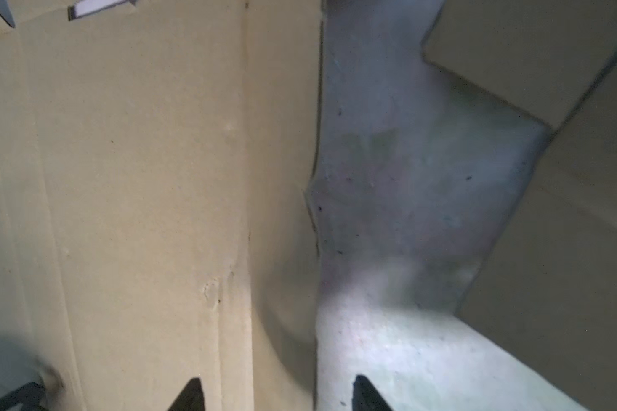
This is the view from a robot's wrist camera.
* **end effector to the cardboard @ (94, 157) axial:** 105 mm
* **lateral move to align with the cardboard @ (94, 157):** 102 mm to the left
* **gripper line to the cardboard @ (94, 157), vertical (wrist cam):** 48 mm up
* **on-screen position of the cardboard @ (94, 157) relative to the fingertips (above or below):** above
